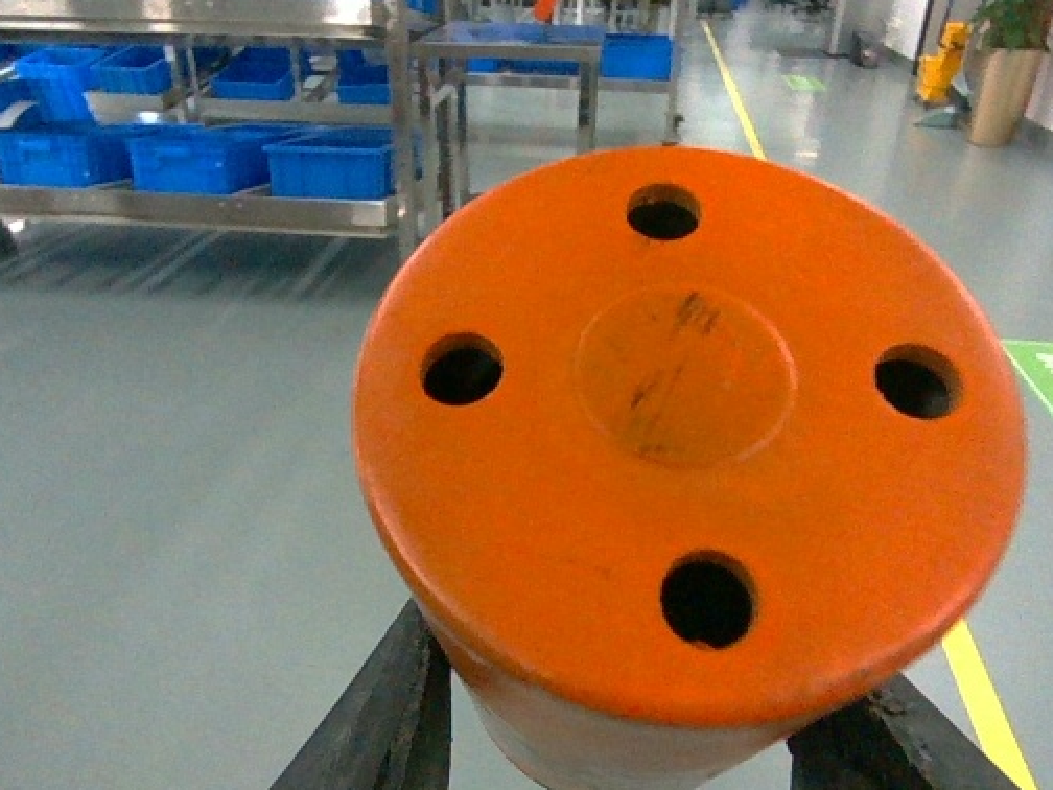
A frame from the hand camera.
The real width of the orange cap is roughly 5.0 cm.
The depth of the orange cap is 6.5 cm.
